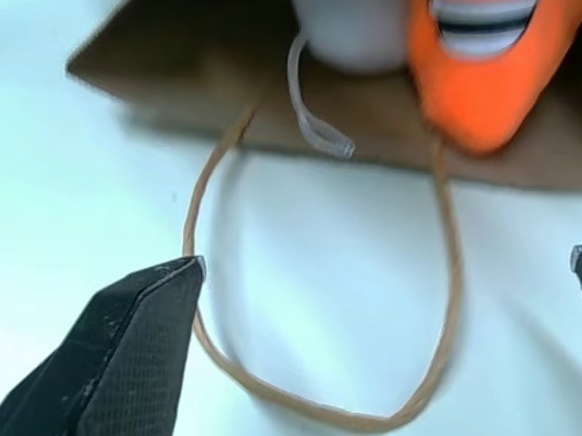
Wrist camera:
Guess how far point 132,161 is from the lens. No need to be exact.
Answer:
20 centimeters
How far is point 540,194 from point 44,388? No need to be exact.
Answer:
15 centimeters
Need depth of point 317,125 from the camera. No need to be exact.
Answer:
18 centimeters
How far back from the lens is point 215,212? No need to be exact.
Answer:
18 centimeters
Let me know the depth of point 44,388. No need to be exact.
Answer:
6 centimeters
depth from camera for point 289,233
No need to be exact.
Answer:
17 centimeters
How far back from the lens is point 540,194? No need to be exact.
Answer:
17 centimeters
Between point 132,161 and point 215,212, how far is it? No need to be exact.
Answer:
4 centimeters
